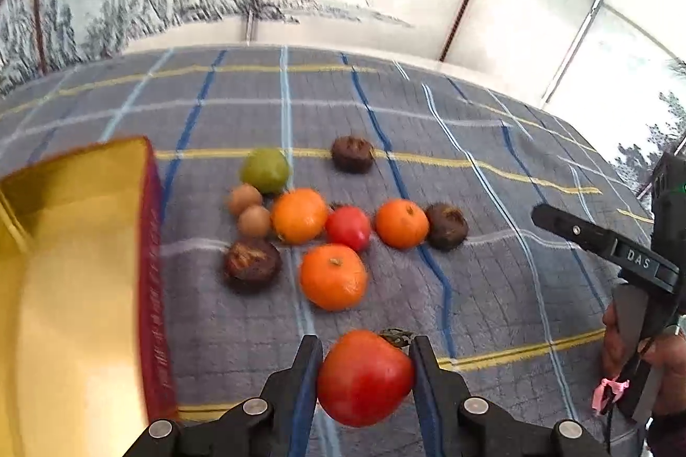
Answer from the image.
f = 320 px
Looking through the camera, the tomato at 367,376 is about 9.8 centimeters away.
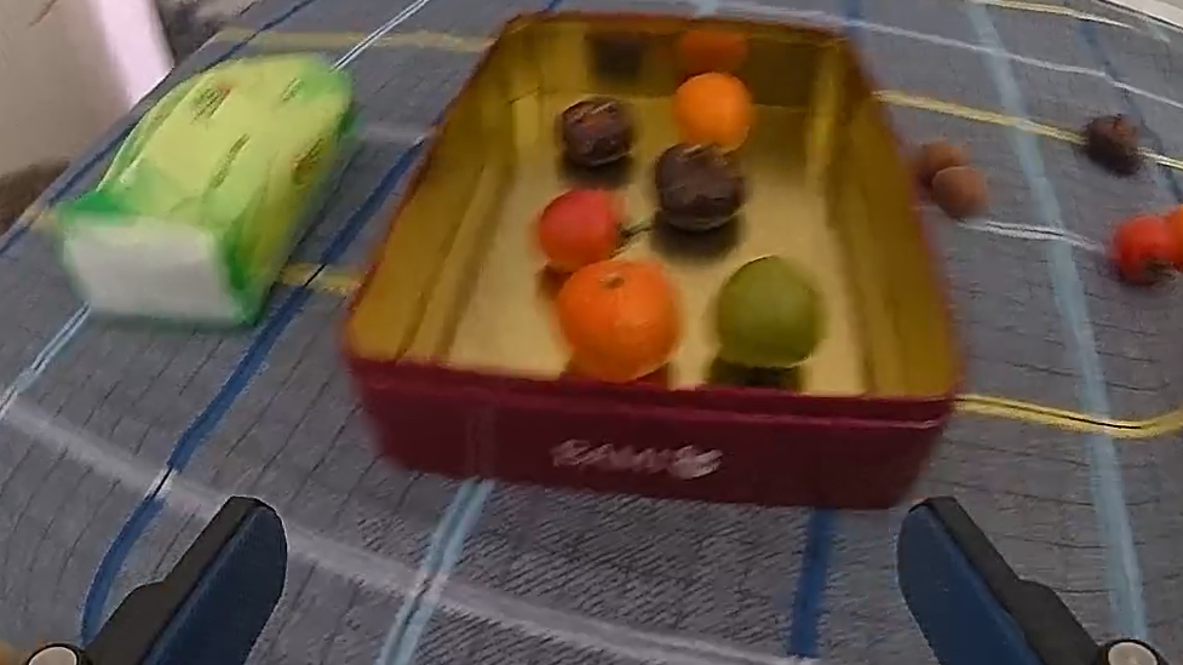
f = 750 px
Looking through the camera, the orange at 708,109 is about 32.6 centimeters away.
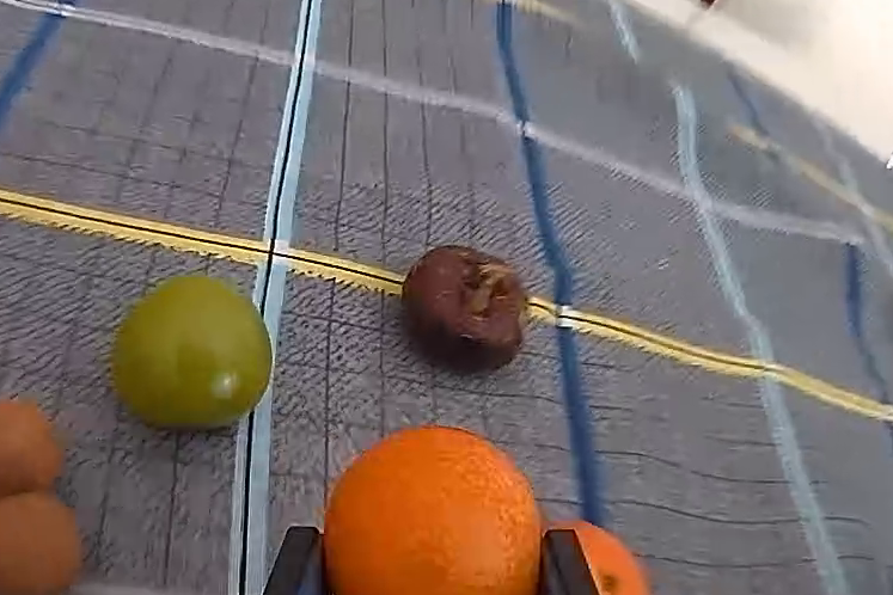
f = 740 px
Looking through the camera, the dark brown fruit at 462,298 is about 21.1 centimeters away.
